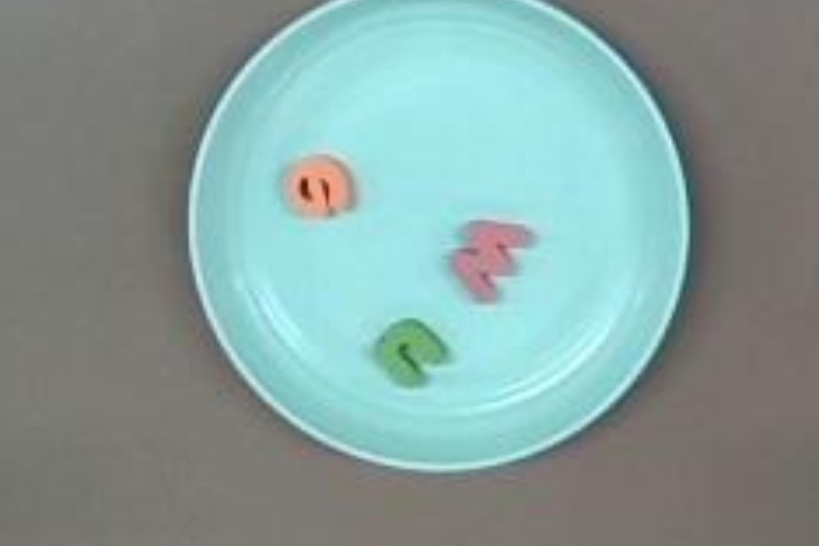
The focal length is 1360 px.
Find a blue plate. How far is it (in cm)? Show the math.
Pixel: (470, 106)
Opposite edges: (190, 225), (687, 225)
Span in the image = 687 - 190 = 497 px
Real span ≈ 19.8 cm
Distance from the camera = focal length * real span / span in the image = 1360 * 19.8 / 497 = 54.2 cm
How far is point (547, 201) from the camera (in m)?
0.56
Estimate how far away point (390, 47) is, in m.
0.54
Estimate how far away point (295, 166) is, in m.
0.55
